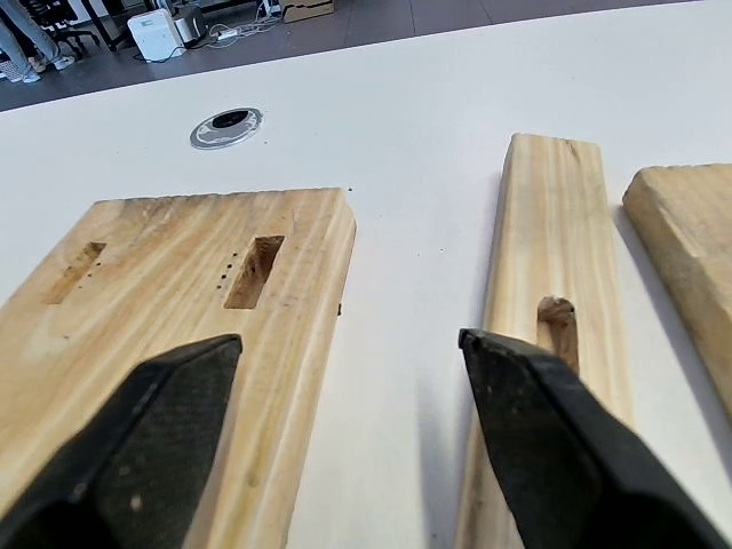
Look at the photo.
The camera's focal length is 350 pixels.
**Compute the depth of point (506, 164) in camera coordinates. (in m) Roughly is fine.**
I'd estimate 0.19 metres.

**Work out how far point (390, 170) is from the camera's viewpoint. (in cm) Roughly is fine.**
Estimated at 22 centimetres.

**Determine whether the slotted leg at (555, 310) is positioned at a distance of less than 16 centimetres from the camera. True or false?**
True

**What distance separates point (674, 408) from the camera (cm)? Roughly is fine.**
I'd estimate 11 centimetres.

